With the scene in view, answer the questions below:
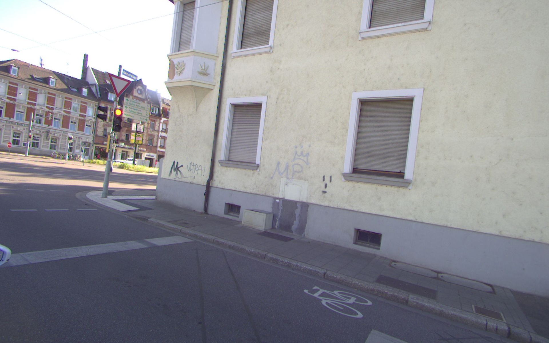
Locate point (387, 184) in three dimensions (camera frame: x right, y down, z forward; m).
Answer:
(2.48, 0.11, 6.25)

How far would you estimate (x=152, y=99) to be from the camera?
67.0 meters

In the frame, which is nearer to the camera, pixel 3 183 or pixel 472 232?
pixel 472 232

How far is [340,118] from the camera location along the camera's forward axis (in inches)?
273

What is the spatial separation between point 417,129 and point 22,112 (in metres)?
59.5

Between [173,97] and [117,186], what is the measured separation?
24.7 feet

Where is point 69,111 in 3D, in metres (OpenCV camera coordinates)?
(-36.98, -11.71, 50.61)

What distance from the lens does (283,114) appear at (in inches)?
307

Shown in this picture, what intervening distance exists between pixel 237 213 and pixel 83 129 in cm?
5716

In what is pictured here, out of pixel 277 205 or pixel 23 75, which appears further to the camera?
pixel 23 75

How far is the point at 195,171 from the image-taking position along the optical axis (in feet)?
31.2

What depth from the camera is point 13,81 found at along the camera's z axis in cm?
4383

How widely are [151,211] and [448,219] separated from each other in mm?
7784

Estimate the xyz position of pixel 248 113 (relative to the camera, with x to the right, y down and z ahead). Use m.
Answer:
(-0.84, -1.94, 8.65)

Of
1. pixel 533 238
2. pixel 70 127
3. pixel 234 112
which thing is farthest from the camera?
pixel 70 127

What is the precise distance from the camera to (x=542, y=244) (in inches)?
193

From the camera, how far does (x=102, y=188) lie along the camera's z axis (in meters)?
13.3

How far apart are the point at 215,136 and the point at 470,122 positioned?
668 centimetres

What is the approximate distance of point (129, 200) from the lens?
33.1 ft

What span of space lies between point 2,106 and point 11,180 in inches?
1792

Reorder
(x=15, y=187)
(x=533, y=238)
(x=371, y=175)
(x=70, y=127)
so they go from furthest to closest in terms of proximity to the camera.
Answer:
(x=70, y=127) > (x=15, y=187) > (x=371, y=175) > (x=533, y=238)

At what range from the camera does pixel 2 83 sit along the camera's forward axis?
42.9m

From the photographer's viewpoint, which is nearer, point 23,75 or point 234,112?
point 234,112
